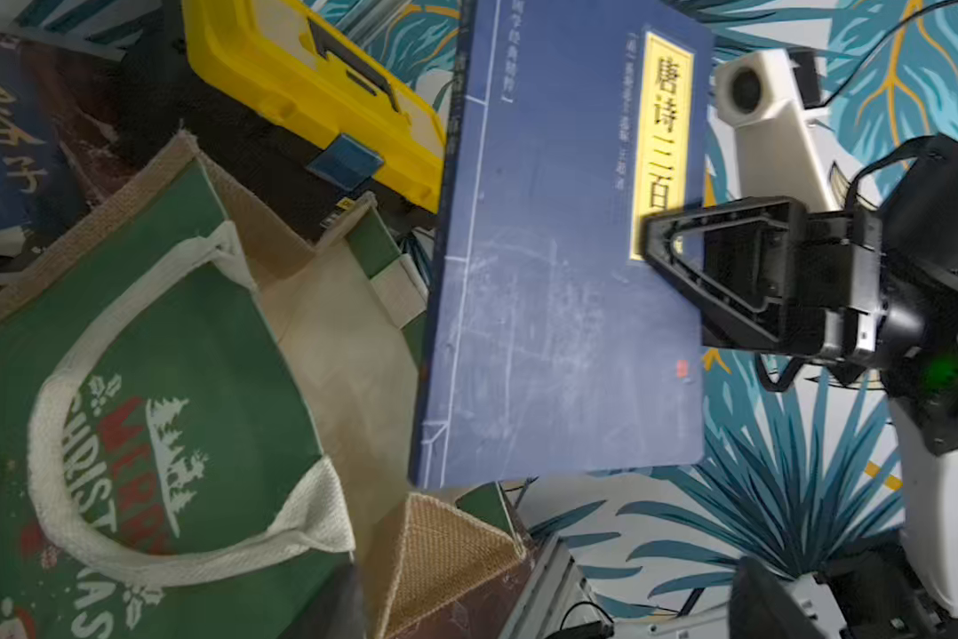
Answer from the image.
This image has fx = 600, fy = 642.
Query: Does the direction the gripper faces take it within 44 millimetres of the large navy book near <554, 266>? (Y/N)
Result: Y
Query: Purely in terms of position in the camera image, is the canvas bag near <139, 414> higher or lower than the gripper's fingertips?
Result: The canvas bag near <139, 414> is higher in the camera image.
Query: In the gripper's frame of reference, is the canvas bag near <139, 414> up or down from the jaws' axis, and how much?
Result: Shift 11.0 centimetres down.
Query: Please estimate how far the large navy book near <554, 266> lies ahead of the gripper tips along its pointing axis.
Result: Around 13.0 centimetres to go.
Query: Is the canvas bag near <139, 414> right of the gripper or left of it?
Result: The canvas bag near <139, 414>? left.
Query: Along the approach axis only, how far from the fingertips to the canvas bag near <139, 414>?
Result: 15.9 centimetres in the pointing direction.
